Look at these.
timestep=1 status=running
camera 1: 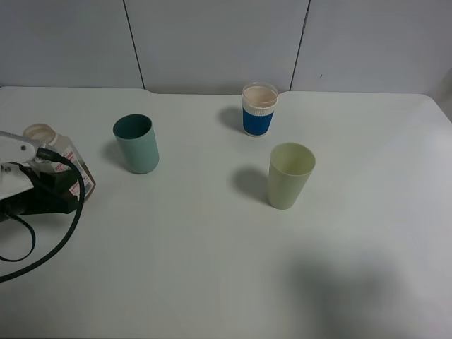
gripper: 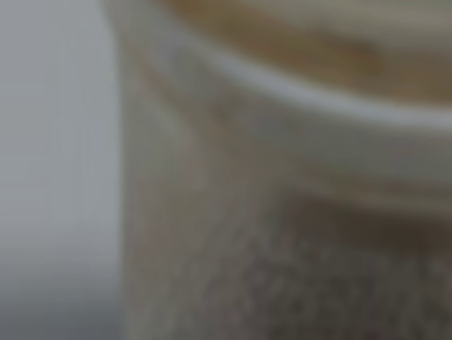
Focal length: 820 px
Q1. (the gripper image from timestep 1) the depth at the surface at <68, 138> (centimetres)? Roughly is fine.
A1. 21

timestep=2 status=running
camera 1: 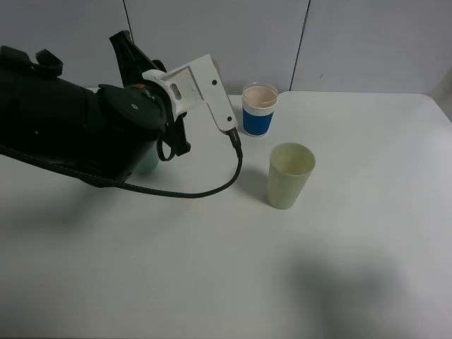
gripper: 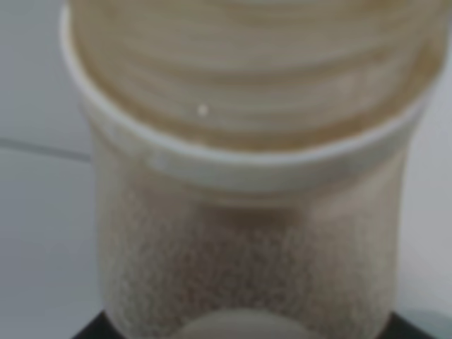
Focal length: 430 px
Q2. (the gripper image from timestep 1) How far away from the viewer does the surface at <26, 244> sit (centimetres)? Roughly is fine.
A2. 20

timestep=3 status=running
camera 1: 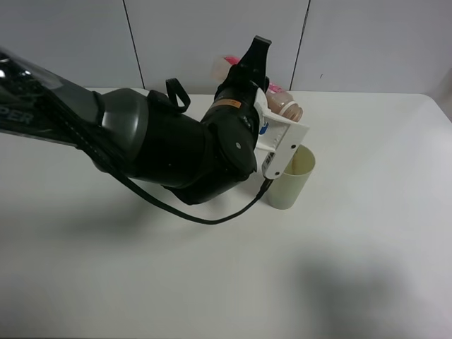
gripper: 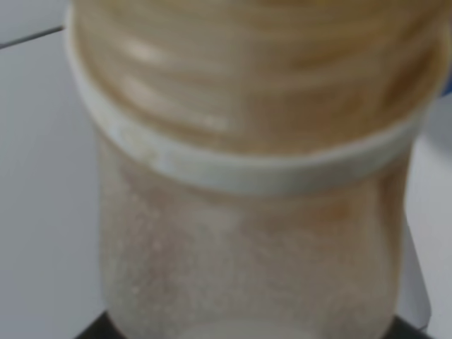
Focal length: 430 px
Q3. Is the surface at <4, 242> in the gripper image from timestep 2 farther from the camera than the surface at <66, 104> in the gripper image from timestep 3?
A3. Yes

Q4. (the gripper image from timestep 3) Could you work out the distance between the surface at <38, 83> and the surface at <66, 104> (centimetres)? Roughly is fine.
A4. 3

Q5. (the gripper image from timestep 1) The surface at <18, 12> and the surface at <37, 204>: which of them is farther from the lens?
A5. surface at <18, 12>

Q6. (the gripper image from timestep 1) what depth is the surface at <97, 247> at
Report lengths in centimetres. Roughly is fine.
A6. 19

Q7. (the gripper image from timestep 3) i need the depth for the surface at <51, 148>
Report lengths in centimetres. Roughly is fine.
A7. 36

